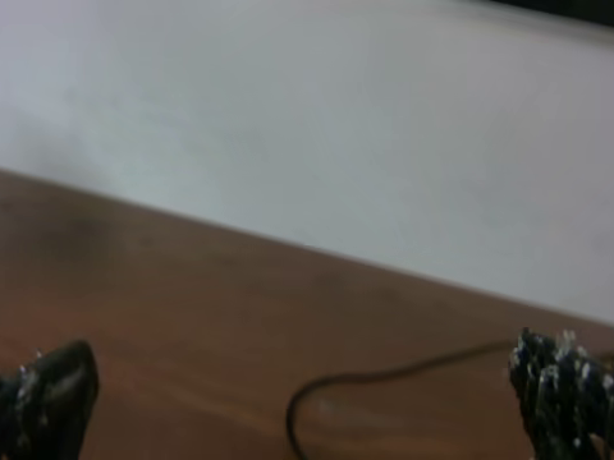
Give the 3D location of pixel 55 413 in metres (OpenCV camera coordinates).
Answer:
(-0.047, 0.035, 0.077)

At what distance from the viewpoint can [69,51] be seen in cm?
57.5

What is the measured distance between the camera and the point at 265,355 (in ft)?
1.319

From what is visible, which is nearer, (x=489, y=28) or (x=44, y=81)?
(x=489, y=28)

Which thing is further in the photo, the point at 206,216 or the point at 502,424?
the point at 206,216

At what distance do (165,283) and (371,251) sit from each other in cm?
30.8

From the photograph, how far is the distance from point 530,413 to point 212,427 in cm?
28.1

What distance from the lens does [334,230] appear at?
0.630 metres

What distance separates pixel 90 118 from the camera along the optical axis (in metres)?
0.608

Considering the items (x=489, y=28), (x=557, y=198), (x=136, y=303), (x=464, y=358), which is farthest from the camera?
(x=557, y=198)

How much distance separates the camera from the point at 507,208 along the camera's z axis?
0.587m

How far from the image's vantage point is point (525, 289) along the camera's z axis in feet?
2.069

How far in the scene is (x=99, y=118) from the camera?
1.988 feet

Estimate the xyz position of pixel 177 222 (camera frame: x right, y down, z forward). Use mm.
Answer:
(-196, -11, 624)

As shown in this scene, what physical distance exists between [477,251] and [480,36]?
29.2 cm

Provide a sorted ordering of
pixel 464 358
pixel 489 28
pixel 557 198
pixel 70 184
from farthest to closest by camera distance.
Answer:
pixel 70 184, pixel 557 198, pixel 489 28, pixel 464 358

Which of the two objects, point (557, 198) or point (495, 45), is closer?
point (495, 45)

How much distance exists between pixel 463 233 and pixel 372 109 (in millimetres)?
224

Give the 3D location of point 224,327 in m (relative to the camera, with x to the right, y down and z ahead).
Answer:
(-0.085, 0.101, 0.427)

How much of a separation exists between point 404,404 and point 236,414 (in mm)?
156

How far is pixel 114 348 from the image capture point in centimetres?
36.8

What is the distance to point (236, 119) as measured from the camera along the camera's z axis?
0.583m

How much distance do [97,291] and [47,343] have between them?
0.281ft
